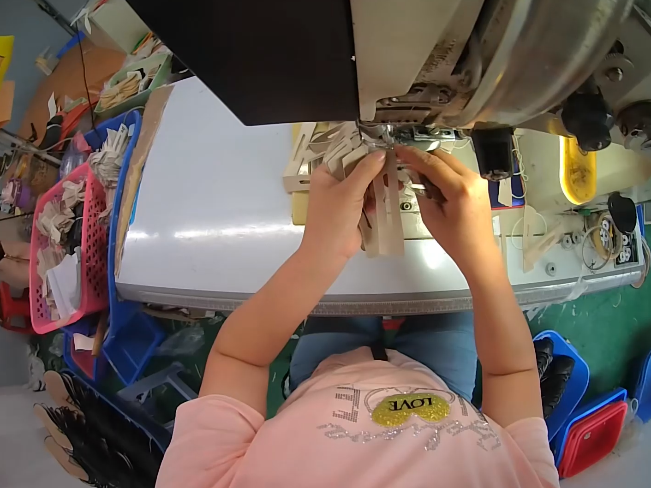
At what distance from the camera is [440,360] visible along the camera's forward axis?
0.472 m

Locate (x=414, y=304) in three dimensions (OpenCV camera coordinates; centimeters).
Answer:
(13.6, 9.2, 41.2)

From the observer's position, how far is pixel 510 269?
38.4 centimetres

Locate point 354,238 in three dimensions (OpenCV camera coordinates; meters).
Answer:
(0.026, -0.005, 0.259)

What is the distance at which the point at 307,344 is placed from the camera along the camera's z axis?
0.567 m

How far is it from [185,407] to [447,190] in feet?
1.125

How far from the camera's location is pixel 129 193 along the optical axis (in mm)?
508

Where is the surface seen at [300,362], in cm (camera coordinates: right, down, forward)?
(-5.2, 24.6, 55.4)

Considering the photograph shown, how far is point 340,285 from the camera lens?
0.412 meters

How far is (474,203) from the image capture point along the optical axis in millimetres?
206

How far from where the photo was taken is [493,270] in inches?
9.24

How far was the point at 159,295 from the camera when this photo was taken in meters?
0.476

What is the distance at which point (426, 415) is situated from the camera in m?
0.229

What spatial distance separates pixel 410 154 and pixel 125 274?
0.569m
